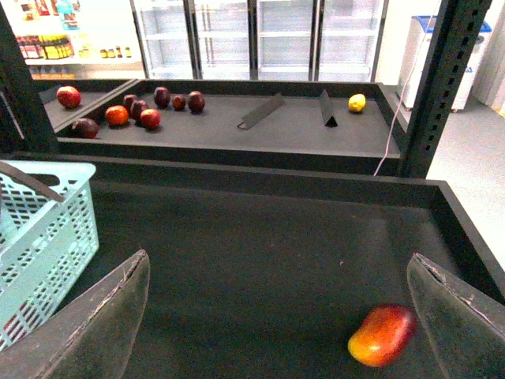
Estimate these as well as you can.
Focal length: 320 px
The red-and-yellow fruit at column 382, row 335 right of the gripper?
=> yes
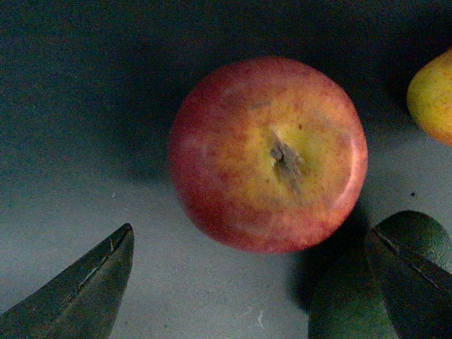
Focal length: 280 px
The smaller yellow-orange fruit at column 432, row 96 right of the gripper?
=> yes
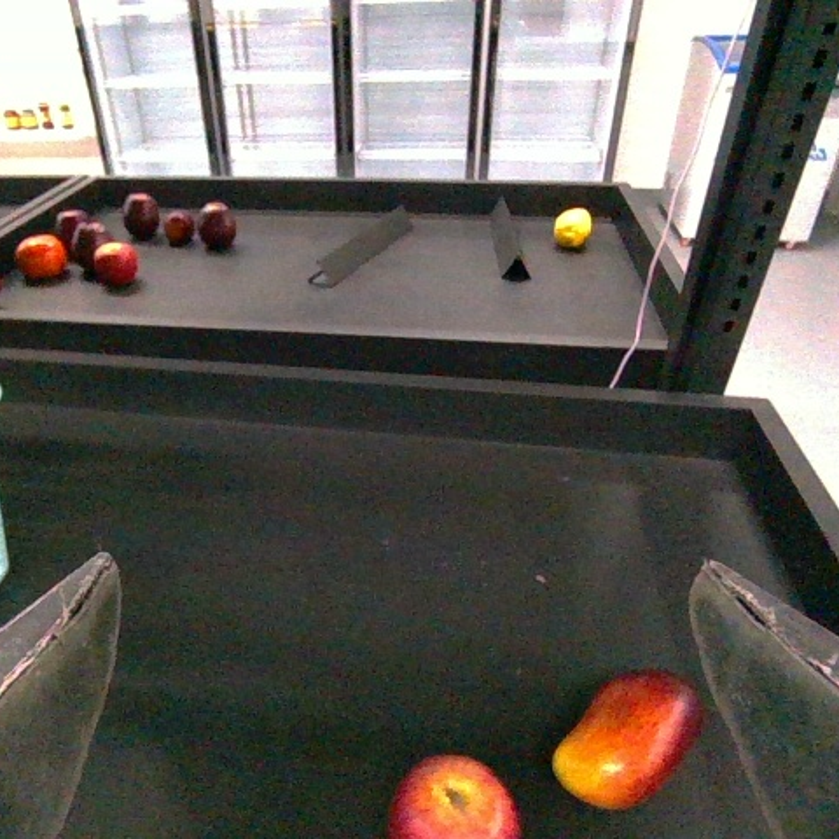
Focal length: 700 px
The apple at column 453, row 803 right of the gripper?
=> yes
